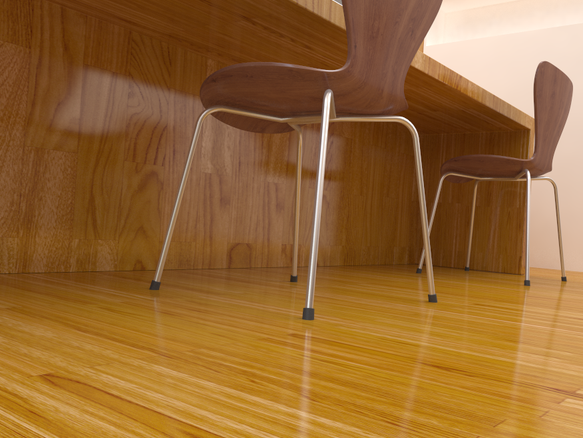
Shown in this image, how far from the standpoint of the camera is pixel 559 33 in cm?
292

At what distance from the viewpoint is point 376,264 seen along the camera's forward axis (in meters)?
2.28

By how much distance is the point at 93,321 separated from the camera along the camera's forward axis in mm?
734

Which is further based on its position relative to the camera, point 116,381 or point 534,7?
point 534,7

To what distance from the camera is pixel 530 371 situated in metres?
0.61

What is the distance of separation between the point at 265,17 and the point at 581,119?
85.8 inches

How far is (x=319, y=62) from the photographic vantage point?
1.53 meters

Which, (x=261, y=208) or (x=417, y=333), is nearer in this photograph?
(x=417, y=333)

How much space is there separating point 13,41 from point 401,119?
0.78 metres

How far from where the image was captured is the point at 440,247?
2.45m

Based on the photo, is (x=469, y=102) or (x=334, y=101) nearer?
(x=334, y=101)

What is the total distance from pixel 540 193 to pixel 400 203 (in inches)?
38.3

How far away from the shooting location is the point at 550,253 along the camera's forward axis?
2.90 m

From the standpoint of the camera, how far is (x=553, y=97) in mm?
1859

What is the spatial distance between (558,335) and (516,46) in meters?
2.57

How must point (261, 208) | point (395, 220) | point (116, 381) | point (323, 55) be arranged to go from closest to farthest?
point (116, 381) < point (323, 55) < point (261, 208) < point (395, 220)

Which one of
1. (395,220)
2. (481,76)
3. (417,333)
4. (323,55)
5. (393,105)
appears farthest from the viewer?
(481,76)

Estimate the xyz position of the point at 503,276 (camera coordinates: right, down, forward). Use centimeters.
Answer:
(76, 21, 210)

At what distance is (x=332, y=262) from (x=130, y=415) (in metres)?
1.67

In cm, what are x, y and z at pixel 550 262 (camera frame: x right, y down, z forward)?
(128, 21, 289)

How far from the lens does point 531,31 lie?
3.01 m

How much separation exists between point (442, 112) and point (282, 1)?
1.06 meters

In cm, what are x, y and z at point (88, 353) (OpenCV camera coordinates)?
(-19, 13, 57)
